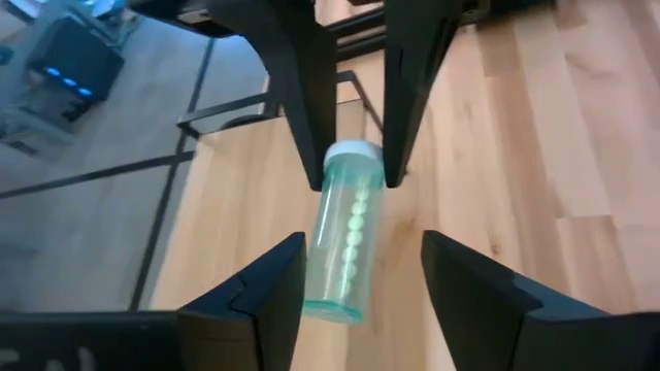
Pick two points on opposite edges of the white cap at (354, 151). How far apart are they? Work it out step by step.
Actual size ≈ 2.2 cm
Edges: (326, 154), (381, 150)
Size in pixels = √((381 − 326)² + (154 − 150)²) = 55 px
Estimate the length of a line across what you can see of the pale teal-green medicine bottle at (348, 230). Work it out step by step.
Actual size ≈ 2.1 cm
Edges: (315, 226), (376, 235)
Size in pixels = √((376 − 315)² + (235 − 226)²) = 62 px
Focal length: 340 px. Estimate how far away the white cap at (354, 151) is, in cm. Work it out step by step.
Depth = focal length × actual size ÷ size in pixels = 340 × 2.2 ÷ 55 = 13.6 cm
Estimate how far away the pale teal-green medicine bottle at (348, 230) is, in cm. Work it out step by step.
Depth = focal length × actual size ÷ size in pixels = 340 × 2.1 ÷ 62 = 11.5 cm
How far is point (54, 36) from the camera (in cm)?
242.6
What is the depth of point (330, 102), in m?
0.146
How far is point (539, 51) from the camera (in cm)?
40.4
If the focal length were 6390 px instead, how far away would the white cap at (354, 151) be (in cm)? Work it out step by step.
Depth = focal length × actual size ÷ size in pixels = 6390 × 2.2 ÷ 55 = 255.6 cm
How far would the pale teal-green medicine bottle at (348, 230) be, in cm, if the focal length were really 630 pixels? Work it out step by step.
Depth = focal length × actual size ÷ size in pixels = 630 × 2.1 ÷ 62 = 21.3 cm
